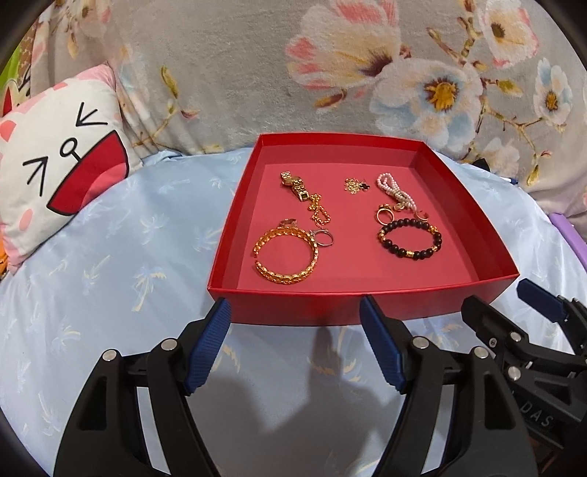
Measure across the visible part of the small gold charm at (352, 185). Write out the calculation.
Real size ≈ 2.9 cm
Endpoints: (345, 183), (367, 190)
Size in the image = √((367 − 345)² + (190 − 183)²) = 23 px
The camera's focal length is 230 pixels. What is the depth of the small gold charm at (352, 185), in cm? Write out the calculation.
Distance from the camera = focal length × real size / size in the image = 230 × 2.9 / 23 = 29.0 cm
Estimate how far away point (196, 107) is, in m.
0.338
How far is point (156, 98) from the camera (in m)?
0.319
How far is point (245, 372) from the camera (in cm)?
12.7
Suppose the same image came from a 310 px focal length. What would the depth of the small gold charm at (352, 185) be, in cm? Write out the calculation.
Distance from the camera = focal length × real size / size in the image = 310 × 2.9 / 23 = 39.1 cm
